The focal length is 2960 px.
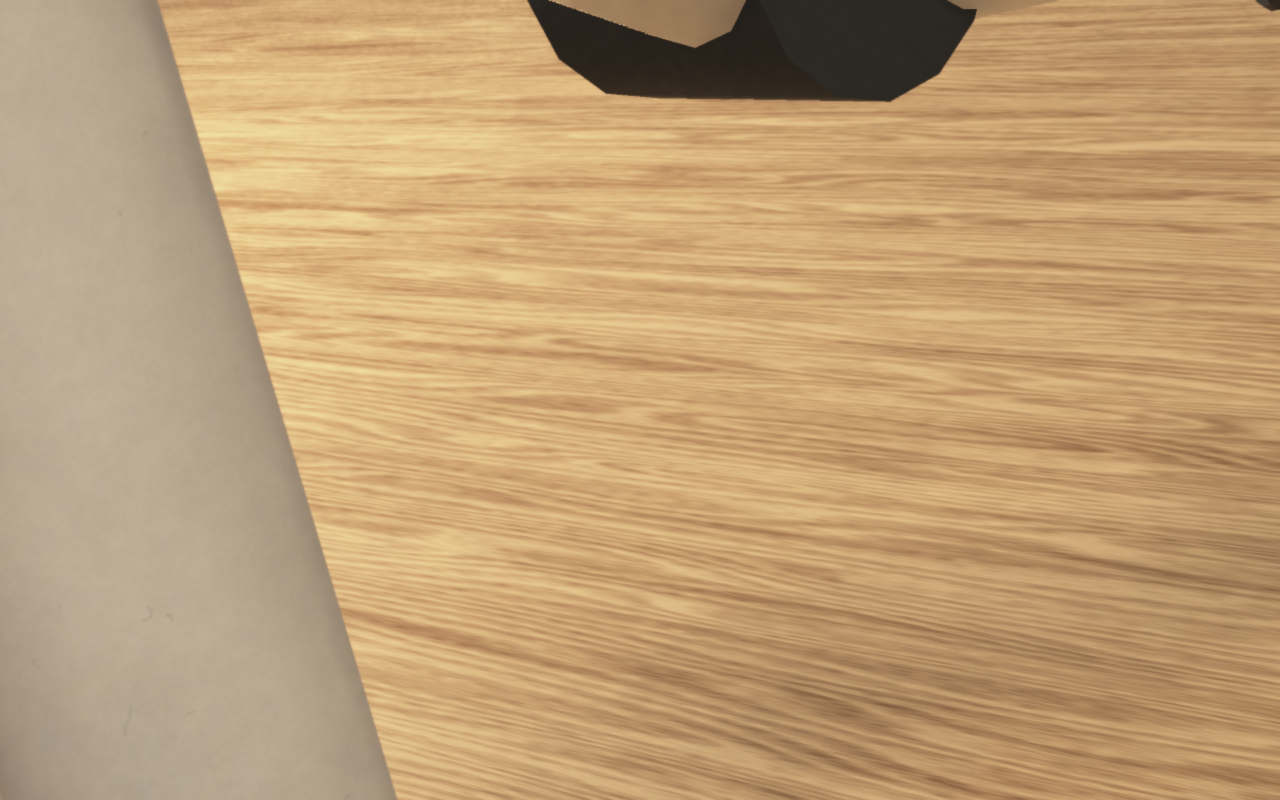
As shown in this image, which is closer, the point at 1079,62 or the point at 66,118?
the point at 66,118

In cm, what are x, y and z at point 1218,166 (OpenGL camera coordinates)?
(26.0, 10.5, -133.0)

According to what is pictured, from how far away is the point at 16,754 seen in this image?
0.423 m

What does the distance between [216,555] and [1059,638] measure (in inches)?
22.37

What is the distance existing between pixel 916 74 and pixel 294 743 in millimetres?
289

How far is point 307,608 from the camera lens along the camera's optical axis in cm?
42.9

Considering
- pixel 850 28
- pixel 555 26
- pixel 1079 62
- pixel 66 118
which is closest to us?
pixel 66 118

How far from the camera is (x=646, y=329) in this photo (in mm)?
1345

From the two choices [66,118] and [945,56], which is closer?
[66,118]

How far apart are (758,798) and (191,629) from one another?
50.8cm

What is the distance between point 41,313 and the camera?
15.61 inches

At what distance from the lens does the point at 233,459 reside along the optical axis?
1.365 ft

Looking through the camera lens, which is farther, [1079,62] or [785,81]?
[1079,62]

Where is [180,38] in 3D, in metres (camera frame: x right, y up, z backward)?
(-0.360, 0.283, -2.322)

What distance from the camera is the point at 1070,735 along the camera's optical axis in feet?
2.904

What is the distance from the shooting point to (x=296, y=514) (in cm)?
43.1

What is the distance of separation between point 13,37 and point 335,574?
0.796 meters

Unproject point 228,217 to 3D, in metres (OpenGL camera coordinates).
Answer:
(-0.244, 0.108, -1.753)

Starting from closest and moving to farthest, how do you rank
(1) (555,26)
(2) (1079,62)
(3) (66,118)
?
(3) (66,118) → (1) (555,26) → (2) (1079,62)

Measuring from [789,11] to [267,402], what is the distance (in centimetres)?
24.0

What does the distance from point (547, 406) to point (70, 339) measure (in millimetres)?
889

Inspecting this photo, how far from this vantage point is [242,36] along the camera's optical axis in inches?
88.91

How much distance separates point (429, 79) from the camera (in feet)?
6.370
